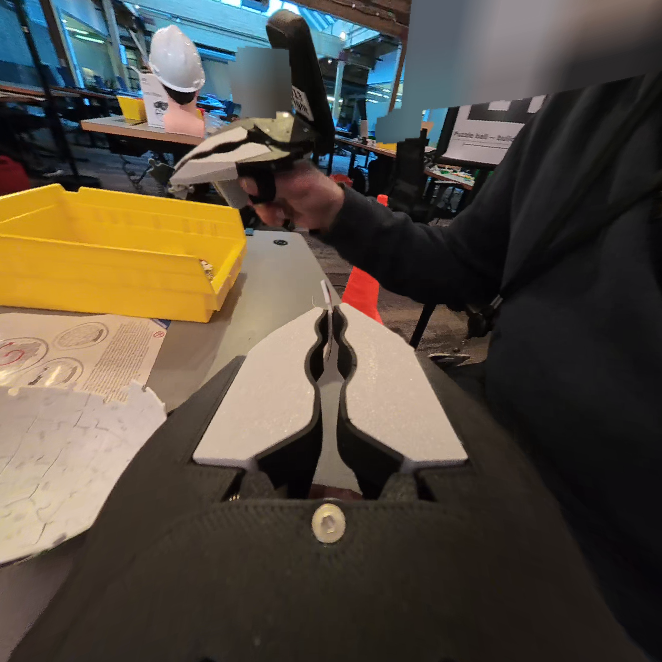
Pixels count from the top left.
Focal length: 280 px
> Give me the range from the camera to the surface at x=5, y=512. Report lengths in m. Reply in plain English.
The surface at x=5, y=512 sits 0.180 m from the camera.
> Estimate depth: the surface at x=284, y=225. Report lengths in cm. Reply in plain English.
The surface at x=284, y=225 has a depth from the camera of 37.7 cm.
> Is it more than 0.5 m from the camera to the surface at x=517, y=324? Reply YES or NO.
NO
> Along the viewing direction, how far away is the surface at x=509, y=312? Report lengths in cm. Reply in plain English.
From the lens, the surface at x=509, y=312 is about 30.8 cm away.
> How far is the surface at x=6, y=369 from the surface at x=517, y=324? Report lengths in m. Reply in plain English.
distance from the surface at x=6, y=369 to the surface at x=517, y=324 is roughly 0.524 m
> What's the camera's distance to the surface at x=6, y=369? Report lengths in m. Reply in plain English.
From where the picture was taken, the surface at x=6, y=369 is about 0.278 m away.
